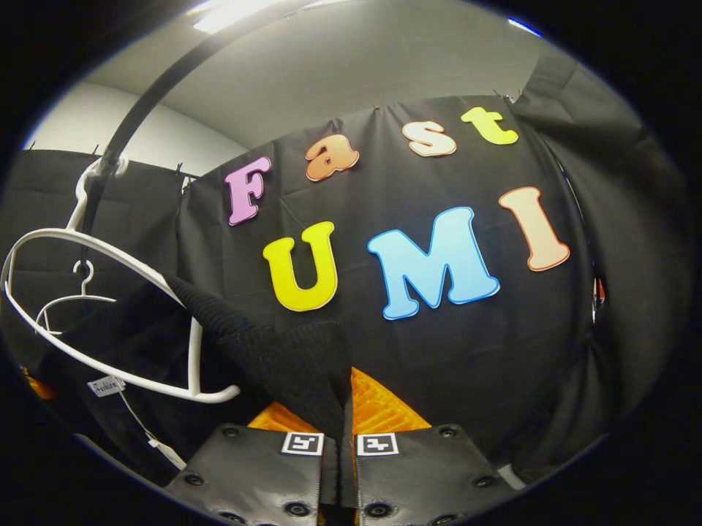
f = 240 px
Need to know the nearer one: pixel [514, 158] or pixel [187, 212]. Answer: pixel [514, 158]
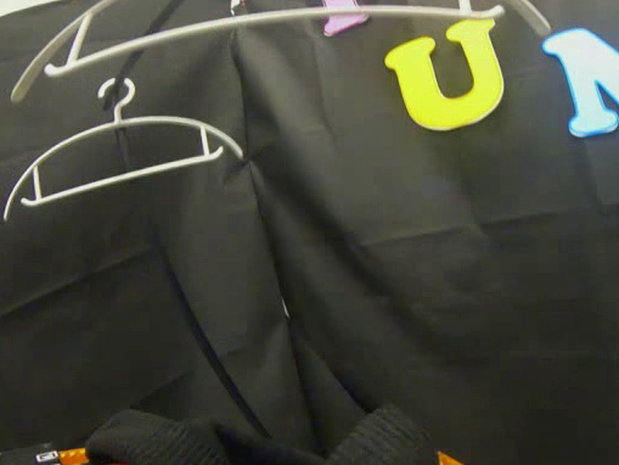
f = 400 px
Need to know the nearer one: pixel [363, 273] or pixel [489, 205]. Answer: pixel [489, 205]
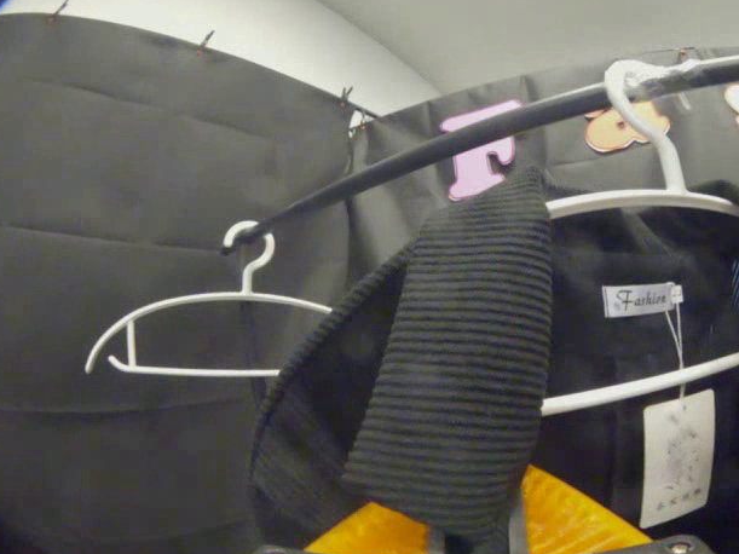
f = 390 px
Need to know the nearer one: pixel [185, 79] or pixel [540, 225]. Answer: pixel [540, 225]
